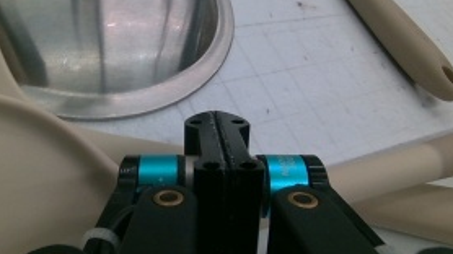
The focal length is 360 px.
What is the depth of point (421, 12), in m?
0.251
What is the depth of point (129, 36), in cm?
15.5
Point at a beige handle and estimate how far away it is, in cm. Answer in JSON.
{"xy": [419, 57], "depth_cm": 19.2}
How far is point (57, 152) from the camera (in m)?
0.096
